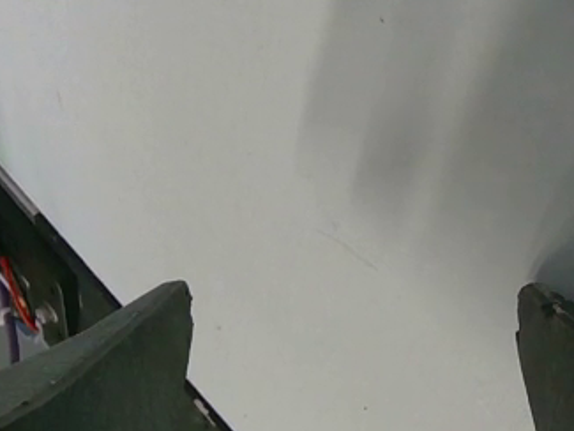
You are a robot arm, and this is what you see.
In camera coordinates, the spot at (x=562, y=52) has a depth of one hundred nineteen millimetres.
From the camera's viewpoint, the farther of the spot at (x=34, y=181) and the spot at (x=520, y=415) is the spot at (x=34, y=181).
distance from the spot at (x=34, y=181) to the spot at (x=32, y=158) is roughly sixteen millimetres
